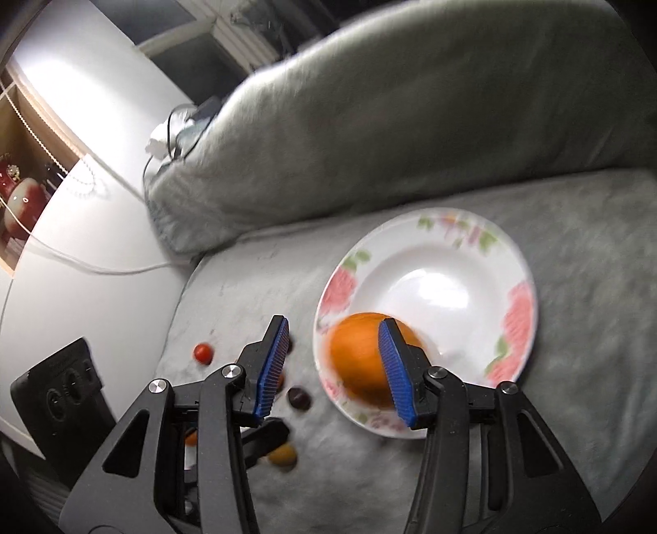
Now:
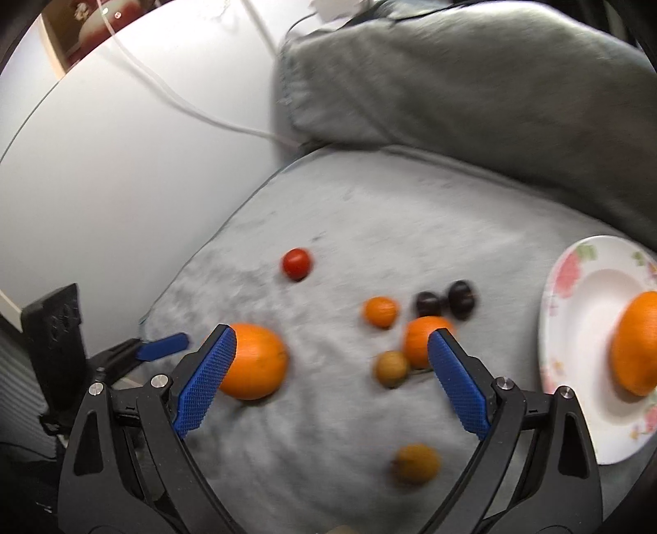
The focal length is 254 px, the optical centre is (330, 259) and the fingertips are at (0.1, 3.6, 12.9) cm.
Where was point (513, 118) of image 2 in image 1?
[279, 185]
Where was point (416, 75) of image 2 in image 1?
[215, 189]
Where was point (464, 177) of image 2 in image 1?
[286, 238]
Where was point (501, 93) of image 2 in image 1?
[260, 174]
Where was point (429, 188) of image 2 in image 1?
[264, 262]
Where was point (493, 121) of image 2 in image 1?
[271, 194]
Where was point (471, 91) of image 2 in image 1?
[246, 184]
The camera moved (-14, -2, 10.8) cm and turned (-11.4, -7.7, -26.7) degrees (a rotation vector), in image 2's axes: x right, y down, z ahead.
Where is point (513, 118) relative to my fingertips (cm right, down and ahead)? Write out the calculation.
Same point in image 1: (279, 185)
Lens distortion: too large to triangulate
Depth by eye: about 16.7 cm
Right of the camera: about 17.7 cm
Down from the camera: about -13.5 cm
Offset = (right, down, depth) - fingertips = (17.7, -13.5, 16.7) - (0.1, 3.6, 12.9) = (17.6, -17.1, 3.8) cm
Is that point where the fingertips would close? no
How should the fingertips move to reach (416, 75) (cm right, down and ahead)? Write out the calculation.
Same point in image 1: (215, 189)
Lens distortion: too large to triangulate
Depth by eye: about 20.9 cm
Right of the camera: about 9.3 cm
Down from the camera: about -19.8 cm
Offset = (right, down, depth) - fingertips = (9.3, -19.8, 20.9) - (0.1, 3.6, 12.9) = (9.2, -23.4, 8.0) cm
Is that point where the fingertips would close? no
